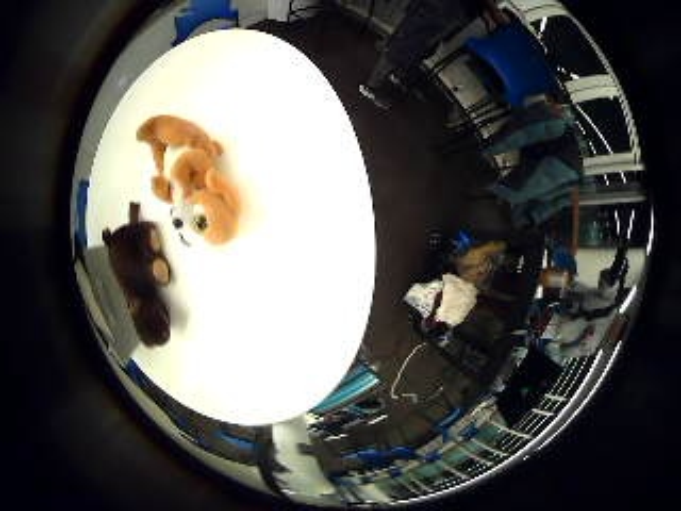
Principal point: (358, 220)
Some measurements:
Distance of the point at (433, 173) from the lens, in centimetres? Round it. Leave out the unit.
126
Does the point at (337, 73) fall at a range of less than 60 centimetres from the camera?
no
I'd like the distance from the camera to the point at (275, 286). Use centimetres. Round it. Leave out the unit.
20
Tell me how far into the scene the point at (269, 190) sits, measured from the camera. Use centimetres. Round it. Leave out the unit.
20
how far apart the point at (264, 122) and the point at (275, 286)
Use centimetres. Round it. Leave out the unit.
24
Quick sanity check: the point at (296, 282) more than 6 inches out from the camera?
yes
